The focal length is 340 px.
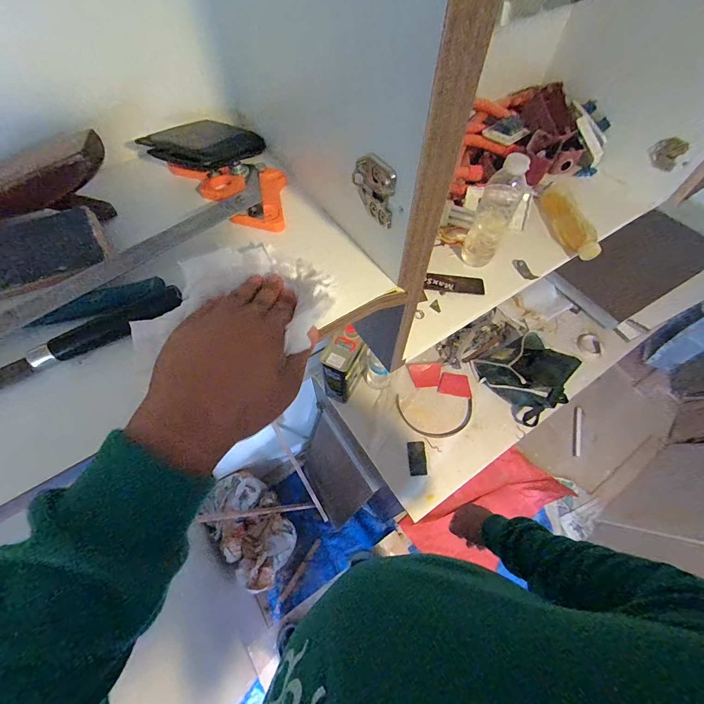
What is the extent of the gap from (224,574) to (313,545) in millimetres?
473

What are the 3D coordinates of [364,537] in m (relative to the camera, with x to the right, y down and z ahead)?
(0.060, 0.908, 1.664)

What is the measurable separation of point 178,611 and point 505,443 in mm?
1171

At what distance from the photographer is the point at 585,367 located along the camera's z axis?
1086 millimetres

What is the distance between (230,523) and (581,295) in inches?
65.12

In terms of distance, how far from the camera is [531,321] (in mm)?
1224

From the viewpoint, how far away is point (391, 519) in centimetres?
164.3

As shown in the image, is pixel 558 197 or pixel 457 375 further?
pixel 457 375

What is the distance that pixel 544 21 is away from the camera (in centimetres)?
73.7

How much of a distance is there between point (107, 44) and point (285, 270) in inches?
13.18

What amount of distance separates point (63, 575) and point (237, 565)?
146.3 cm

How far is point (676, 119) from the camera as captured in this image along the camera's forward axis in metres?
0.588

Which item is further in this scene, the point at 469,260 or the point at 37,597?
the point at 469,260

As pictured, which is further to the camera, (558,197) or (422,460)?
(422,460)

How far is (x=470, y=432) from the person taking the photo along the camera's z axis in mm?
1077

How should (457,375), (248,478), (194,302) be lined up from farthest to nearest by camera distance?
(248,478) > (457,375) > (194,302)

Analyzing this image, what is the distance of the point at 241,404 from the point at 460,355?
3.412 feet

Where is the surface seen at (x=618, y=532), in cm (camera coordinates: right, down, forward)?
(127.3, 86.3, 162.2)

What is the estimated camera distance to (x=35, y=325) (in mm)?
293

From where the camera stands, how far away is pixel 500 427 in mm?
1084

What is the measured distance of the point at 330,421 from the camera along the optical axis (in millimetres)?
1280

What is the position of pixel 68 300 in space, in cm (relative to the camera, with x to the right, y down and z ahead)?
(-25.6, -4.6, 30.6)

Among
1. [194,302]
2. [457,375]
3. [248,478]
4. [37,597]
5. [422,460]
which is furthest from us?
[248,478]
